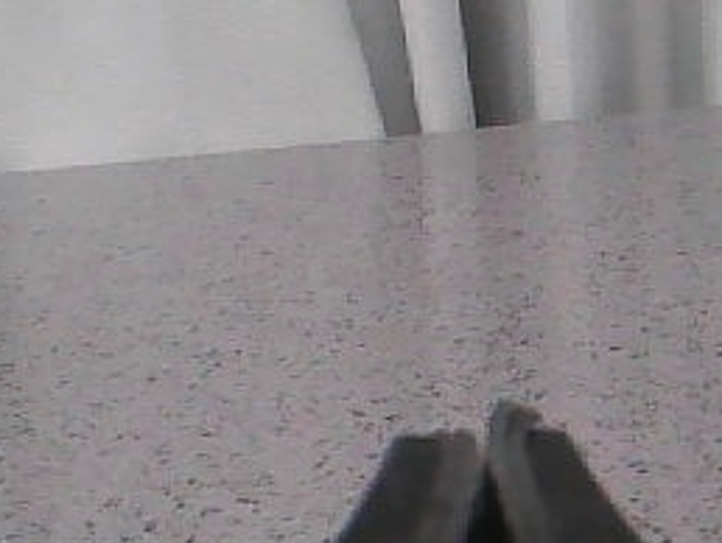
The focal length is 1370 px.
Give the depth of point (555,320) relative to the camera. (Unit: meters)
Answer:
Roughly 0.426 m.
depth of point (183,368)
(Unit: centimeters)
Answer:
42.7 cm, roughly.
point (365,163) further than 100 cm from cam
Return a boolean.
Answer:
false
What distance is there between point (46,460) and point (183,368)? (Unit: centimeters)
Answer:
Somewhere around 6.0 cm.
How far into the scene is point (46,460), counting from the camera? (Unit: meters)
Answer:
The camera is 0.379 m from point (46,460).
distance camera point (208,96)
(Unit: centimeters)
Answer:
It's about 65.0 cm away.
